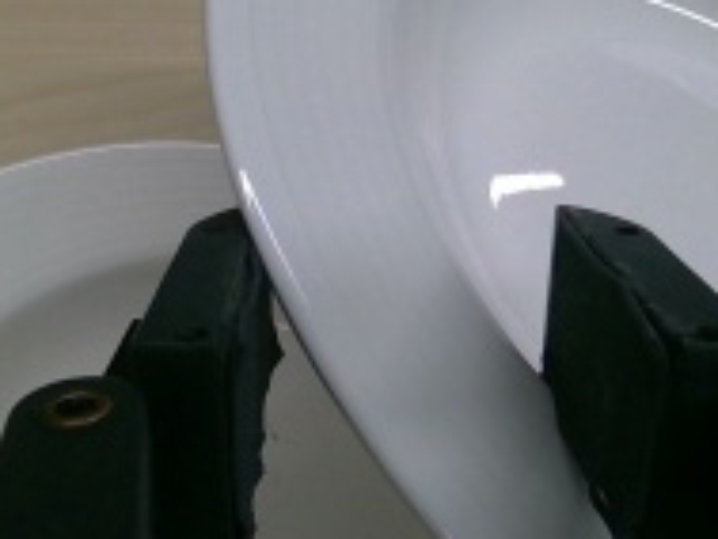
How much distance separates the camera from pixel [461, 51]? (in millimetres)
From where the picture was taken, pixel [461, 51] is about 162 mm away.
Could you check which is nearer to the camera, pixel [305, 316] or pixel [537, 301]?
Between pixel [305, 316] and pixel [537, 301], the one more in the foreground is pixel [305, 316].
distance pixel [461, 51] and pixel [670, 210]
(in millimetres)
distance from pixel [461, 51] to pixel [670, 210] is roughly 56 mm
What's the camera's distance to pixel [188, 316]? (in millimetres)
The distance from the camera to pixel [188, 316] is 79 mm.
